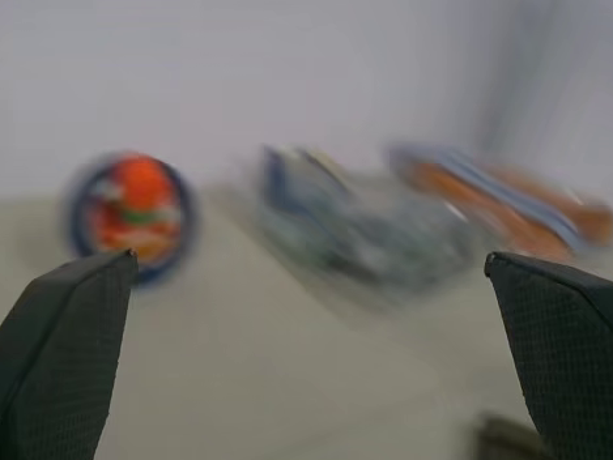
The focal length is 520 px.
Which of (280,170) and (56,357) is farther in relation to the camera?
(280,170)

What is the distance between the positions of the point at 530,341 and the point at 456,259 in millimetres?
477

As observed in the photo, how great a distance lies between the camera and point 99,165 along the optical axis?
0.398 metres

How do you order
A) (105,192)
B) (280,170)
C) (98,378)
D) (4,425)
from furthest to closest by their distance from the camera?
(280,170), (105,192), (98,378), (4,425)

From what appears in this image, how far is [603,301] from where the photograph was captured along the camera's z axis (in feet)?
0.252

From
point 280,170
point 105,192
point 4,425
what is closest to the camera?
point 4,425

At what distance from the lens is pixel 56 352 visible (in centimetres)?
6.5

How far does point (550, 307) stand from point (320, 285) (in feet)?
1.313

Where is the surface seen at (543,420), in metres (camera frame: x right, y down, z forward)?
(0.039, 0.031, 0.087)

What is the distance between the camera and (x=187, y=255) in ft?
1.639

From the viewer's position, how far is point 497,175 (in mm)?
706

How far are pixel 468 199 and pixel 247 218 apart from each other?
11.12 inches

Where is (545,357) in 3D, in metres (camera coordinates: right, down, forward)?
(0.039, 0.021, 0.088)

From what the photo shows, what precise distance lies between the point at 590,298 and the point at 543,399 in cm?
2.1

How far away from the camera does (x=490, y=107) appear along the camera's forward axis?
87.5cm

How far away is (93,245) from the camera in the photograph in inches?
15.90

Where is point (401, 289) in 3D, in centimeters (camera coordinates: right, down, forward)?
(8.9, 5.6, 49.4)

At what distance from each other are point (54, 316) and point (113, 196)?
35.8cm

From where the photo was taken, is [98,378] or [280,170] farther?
[280,170]

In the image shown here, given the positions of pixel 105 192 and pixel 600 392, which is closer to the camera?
pixel 600 392

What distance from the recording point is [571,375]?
0.080m

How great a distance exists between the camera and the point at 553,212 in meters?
0.628
